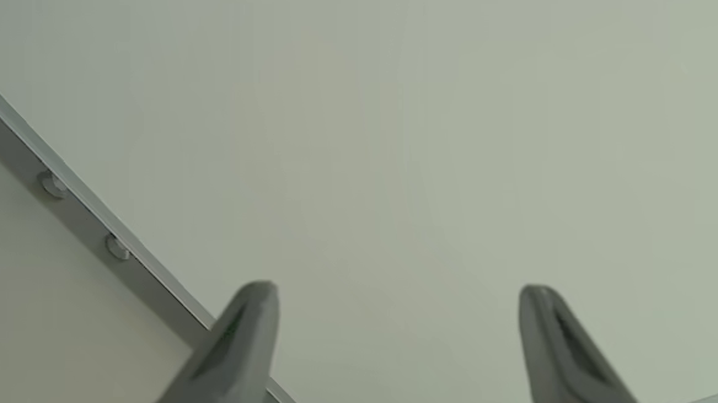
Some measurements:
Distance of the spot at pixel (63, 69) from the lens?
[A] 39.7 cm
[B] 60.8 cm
B
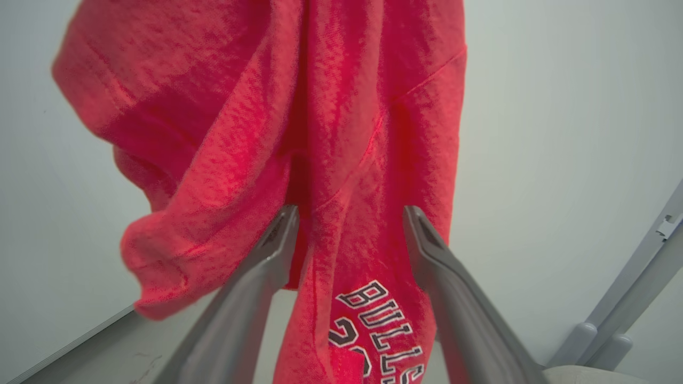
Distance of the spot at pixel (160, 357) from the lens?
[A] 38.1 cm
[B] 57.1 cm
B
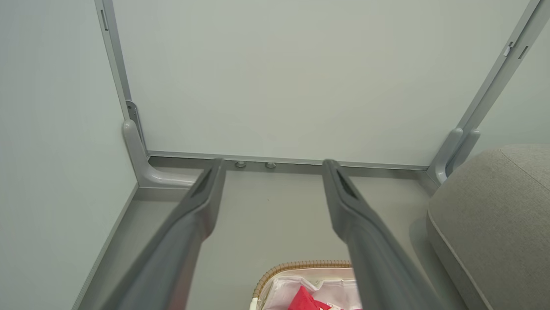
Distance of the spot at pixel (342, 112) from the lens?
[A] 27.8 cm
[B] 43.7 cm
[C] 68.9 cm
C
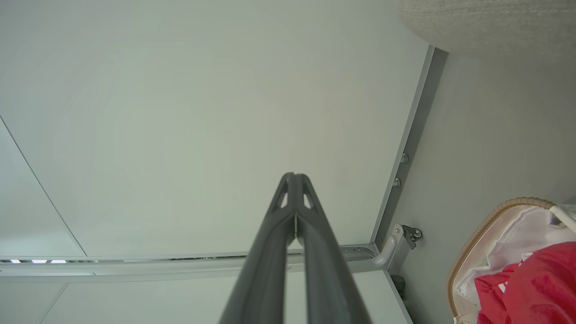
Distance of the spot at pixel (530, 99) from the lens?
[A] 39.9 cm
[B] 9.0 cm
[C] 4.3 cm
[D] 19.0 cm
A
